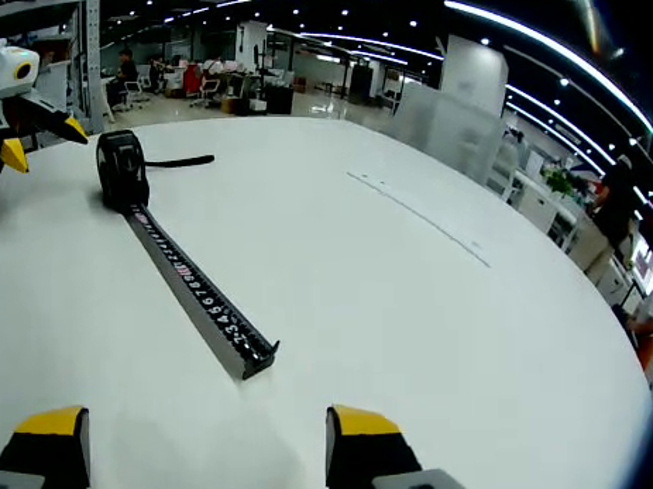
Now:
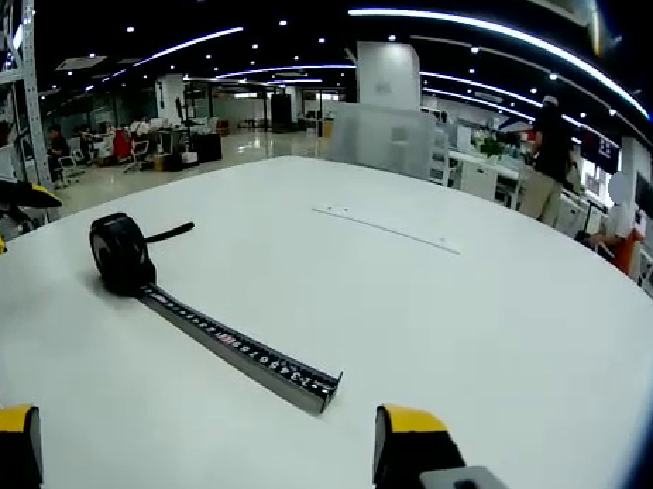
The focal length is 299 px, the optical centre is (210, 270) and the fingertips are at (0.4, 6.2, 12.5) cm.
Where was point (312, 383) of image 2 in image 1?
[244, 342]
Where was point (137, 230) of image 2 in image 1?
[137, 149]
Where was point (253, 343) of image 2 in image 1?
[206, 281]
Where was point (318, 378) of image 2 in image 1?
[253, 339]
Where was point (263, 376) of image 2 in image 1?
[200, 320]
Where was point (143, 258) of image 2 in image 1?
[139, 177]
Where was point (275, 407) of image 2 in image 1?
[201, 357]
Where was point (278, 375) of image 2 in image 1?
[214, 322]
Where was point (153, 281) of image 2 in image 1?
[144, 202]
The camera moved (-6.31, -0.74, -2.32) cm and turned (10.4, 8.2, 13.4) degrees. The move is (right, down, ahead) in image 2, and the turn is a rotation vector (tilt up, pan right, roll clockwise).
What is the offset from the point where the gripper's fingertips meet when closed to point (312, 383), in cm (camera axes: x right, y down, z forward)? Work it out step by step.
Match in image 1: (244, 342)
Lens distortion: too large to triangulate
Estimated depth ~ 19.5 cm
Right of the camera ~ 7.3 cm
Down from the camera ~ 8.1 cm
From the fingertips = (right, down, depth) - fingertips = (7.3, 8.1, 19.5) - (0.4, 6.2, 12.5) = (6.9, 1.9, 7.0) cm
Would closing now pinch that exact spot? no
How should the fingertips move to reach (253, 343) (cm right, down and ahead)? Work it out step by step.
Match in image 1: (206, 281)
Lens distortion: small
With the camera's turn undone = (206, 281) rotated by (-10.4, -8.2, -13.4) degrees = (172, 342)
Parallax in x = 172 - 253 = -81 px
Pixels from centre = 172 - 210 = -38 px
Depth = (focal length * move right - pixels from centre * move ahead) / parallax = (299 * (-6.31) - (-38) * (-2.32)) / (-81) = (-1886.69 - 88.16) / (-81) = -1974.85 / (-81) = 24.4 cm
Right of the camera ~ 3.6 cm
Down from the camera ~ 6.1 cm
From the fingertips = (right, down, depth) - fingertips = (3.6, 6.1, 24.4) - (0.4, 6.2, 12.5) = (3.2, -0.1, 11.9) cm
Would closing now pinch that exact spot? no
